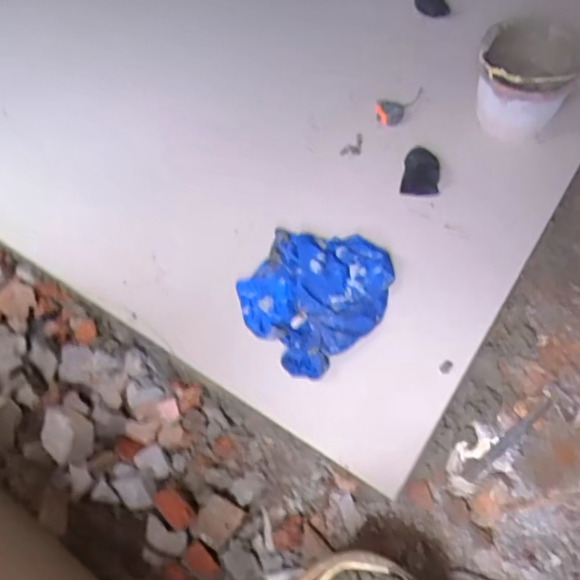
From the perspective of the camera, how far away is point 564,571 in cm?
96.5

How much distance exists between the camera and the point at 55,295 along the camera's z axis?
50.93 inches

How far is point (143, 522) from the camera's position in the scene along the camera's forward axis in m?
1.083

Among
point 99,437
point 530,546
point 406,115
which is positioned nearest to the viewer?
point 530,546

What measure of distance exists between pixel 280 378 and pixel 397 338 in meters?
0.269

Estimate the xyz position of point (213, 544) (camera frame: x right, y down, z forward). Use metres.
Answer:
(-0.140, 0.465, 0.994)

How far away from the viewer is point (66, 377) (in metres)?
1.190

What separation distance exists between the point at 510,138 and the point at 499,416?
2.168ft

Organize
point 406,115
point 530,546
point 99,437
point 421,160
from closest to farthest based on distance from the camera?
point 530,546 → point 99,437 → point 421,160 → point 406,115

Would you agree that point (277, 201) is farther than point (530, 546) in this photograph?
Yes

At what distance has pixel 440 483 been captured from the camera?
3.465ft

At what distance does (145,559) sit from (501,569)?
66.0cm

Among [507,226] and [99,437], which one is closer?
[99,437]

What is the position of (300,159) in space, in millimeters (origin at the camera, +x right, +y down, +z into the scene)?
(28, -352, 1467)

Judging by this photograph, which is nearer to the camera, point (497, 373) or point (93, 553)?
point (93, 553)

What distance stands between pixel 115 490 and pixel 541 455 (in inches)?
33.40

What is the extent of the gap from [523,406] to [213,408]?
0.646 m

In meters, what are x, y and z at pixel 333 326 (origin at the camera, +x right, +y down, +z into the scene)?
(0.091, 0.075, 1.114)

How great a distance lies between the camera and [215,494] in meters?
1.040

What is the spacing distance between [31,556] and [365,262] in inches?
33.99

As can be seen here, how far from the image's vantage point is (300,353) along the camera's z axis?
43.96 inches

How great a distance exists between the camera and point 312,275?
1.164 m

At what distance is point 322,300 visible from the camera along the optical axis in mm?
1139
